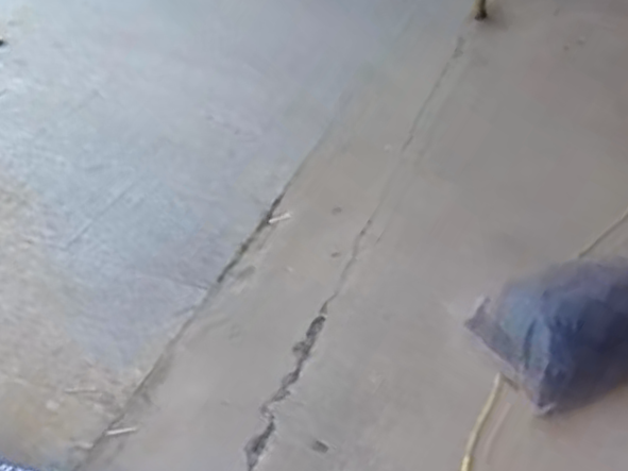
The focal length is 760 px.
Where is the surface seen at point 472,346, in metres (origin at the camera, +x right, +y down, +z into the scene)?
(0.243, 0.170, 1.160)

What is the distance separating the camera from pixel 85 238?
1.487 meters

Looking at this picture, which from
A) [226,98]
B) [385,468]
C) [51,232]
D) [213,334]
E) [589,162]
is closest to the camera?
[385,468]

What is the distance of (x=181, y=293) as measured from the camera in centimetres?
137.3

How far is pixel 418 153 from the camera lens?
1695 millimetres

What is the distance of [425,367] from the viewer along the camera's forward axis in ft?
3.766

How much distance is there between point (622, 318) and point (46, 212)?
1.091m

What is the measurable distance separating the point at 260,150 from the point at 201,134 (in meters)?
0.172

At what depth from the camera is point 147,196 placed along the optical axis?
164.5 cm

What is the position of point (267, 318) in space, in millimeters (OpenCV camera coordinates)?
(-75, 133, 1242)

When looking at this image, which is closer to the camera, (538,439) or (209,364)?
(538,439)

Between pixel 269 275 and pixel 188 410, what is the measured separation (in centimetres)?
31.5

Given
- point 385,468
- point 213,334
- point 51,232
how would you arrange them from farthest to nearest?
point 51,232 → point 213,334 → point 385,468

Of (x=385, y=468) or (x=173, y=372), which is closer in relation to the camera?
(x=385, y=468)

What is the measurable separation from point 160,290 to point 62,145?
56.7 cm

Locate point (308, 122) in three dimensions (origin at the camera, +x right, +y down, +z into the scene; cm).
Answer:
(-1.3, -30.2, 204.9)

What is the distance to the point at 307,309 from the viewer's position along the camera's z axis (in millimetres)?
1243

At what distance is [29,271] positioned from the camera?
1380mm

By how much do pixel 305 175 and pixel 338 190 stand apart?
0.118 m

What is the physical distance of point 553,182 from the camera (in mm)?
1625

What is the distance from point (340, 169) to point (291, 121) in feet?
1.467

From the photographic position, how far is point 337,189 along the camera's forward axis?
1.569 meters

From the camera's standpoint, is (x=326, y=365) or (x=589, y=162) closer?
(x=326, y=365)
